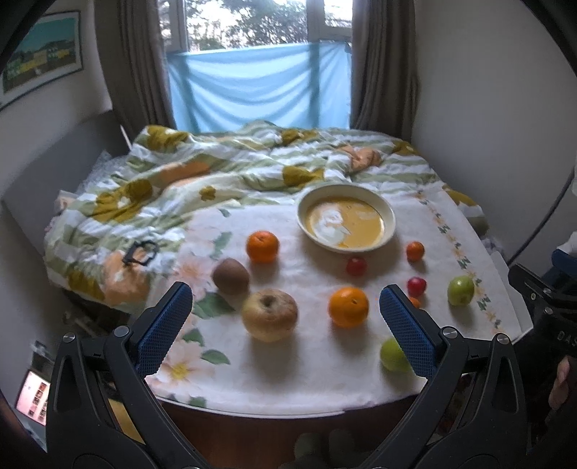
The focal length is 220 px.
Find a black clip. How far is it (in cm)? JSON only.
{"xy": [129, 258], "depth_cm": 61.1}
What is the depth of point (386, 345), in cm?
22.7
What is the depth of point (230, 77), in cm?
128.3
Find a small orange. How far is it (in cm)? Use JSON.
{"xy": [349, 302], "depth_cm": 26.4}
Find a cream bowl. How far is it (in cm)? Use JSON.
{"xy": [331, 191], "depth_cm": 48.9}
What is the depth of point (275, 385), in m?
0.224
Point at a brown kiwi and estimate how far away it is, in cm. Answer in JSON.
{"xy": [231, 277], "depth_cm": 31.4}
